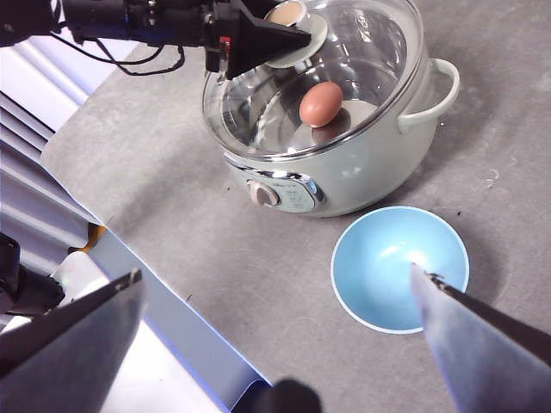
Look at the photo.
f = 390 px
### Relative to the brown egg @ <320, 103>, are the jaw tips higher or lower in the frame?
lower

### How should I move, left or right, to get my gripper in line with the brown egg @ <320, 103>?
right

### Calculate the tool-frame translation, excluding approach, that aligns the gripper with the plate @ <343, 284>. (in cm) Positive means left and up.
[-6.1, -13.9]

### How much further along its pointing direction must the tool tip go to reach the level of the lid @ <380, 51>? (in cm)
35.8

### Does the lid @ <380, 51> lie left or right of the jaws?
right

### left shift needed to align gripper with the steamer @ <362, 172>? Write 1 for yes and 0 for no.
0

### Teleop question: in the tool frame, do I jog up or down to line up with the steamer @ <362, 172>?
down

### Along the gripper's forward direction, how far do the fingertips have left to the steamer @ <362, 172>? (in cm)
24.3

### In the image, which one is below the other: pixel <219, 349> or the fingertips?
pixel <219, 349>

